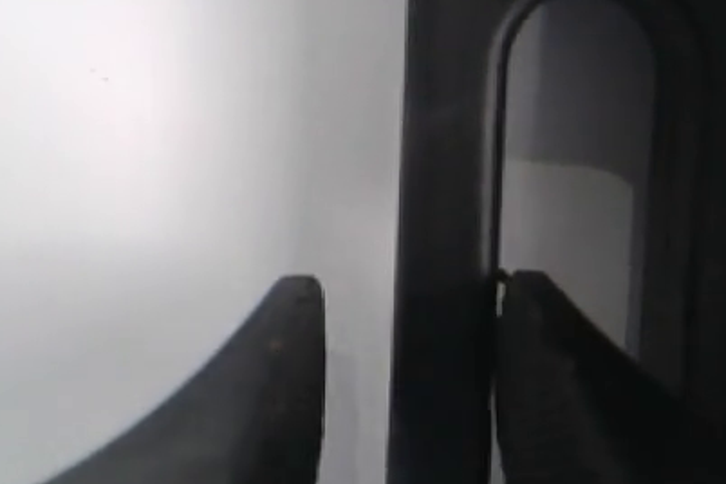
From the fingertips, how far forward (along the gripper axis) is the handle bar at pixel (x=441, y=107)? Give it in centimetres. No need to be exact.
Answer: 1 centimetre
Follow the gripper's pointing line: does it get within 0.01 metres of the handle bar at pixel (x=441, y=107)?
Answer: No
